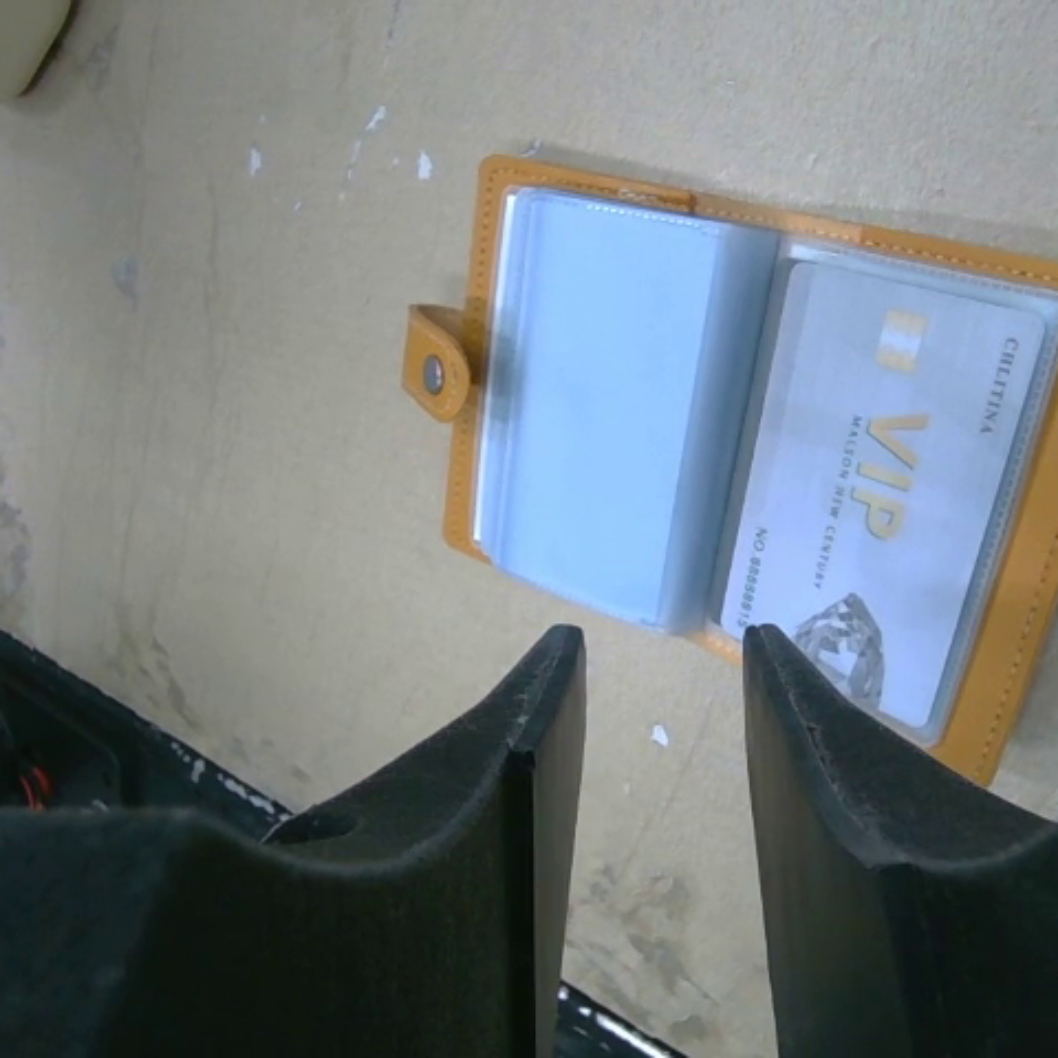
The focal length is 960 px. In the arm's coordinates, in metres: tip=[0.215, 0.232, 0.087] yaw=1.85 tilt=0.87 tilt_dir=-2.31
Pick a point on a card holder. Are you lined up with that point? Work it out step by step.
Card holder: pixel (781, 406)
Going straight down, the gripper lands at: (828, 566)
Offset right in the picture ≈ -0.012 m
Offset up in the picture ≈ 0.034 m
Picture right, in the arm's axes = (cos(yaw), sin(yaw)) = (cos(1.85), sin(1.85)) = (-0.276, 0.961)
Picture up, in the arm's axes = (-sin(yaw), cos(yaw)) = (-0.961, -0.276)
Move = offset right × picture right + offset up × picture up = -0.012 × (-0.276, 0.961) + 0.034 × (-0.961, -0.276) = (-0.029, -0.021) m
Target = tip + move = (0.215, 0.232) + (-0.029, -0.021) = (0.186, 0.211) m
Distance to move = √((-0.029)² + (-0.021)²) = 0.036 m
Lined up (within 0.02 m)? 0.036 ≥ 0.02, so no
